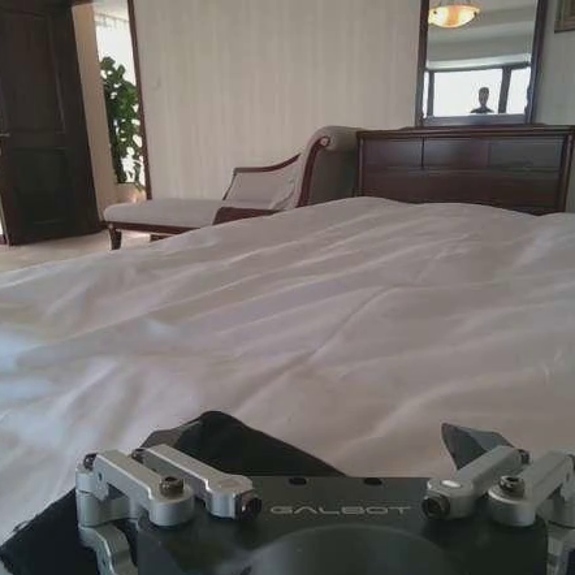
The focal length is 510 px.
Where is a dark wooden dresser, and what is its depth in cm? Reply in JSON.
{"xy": [514, 168], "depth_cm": 266.5}
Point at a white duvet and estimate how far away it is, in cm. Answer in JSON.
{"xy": [354, 324], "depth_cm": 48.6}
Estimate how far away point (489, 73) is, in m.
2.995
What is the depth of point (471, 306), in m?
0.538
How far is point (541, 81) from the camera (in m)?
2.916
